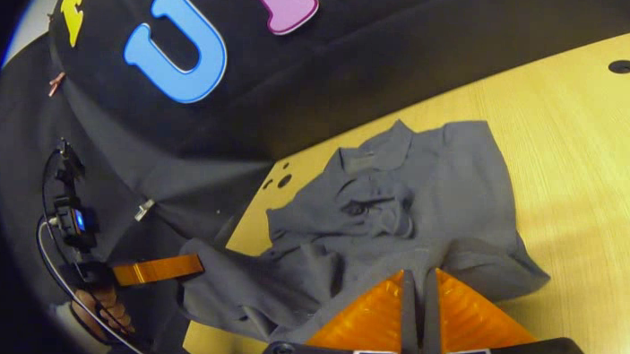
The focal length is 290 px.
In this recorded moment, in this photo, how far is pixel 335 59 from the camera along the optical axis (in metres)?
0.544

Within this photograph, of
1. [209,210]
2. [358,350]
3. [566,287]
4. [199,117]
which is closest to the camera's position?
[358,350]

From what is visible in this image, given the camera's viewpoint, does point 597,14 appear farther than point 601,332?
Yes

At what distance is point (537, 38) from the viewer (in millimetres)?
367

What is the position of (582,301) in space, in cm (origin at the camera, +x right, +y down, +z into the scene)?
(21.3, 13.8, 14.7)

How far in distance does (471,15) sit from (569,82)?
0.229 m

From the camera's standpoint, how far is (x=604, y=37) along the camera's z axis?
0.946ft

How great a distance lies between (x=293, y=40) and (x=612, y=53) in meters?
0.644

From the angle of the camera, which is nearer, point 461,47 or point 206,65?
point 461,47

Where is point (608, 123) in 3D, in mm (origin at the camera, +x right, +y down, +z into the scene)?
(379, -75, 224)

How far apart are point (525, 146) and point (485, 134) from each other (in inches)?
2.70

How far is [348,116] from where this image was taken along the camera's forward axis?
0.697m

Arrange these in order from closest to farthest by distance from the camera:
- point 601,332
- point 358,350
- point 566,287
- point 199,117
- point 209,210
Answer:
point 358,350 < point 601,332 < point 566,287 < point 199,117 < point 209,210

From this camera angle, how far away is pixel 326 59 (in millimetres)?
548

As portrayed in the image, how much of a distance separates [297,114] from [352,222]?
41.0 cm

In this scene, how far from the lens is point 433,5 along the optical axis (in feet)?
1.262

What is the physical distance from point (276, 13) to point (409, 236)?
1.606 ft

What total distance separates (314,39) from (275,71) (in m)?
0.129

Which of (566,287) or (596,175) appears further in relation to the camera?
(596,175)

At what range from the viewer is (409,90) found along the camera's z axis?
1.906ft

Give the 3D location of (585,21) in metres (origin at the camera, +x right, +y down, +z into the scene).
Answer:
(0.485, -0.345, 0.283)

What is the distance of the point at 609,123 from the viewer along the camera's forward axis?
0.729 feet

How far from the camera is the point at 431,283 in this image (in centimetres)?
12.2
